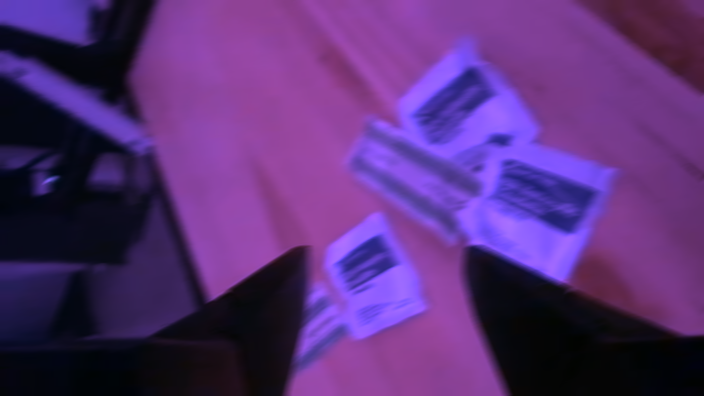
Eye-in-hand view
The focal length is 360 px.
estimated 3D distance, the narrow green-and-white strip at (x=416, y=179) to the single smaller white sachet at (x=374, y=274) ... 5.7cm.
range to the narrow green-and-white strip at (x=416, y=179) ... 17.7cm.
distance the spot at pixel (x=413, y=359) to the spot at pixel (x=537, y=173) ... 11.0cm.
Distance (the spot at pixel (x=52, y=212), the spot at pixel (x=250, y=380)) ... 63.4cm.
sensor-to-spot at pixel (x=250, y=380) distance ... 6.2cm.
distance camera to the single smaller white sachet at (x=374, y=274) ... 19.5cm.
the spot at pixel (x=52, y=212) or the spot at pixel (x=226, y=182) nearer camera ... The spot at pixel (x=226, y=182).
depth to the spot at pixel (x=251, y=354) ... 6.2cm.
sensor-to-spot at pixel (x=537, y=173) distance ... 14.4cm.
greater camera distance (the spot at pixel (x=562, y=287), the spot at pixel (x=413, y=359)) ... The spot at pixel (x=413, y=359).
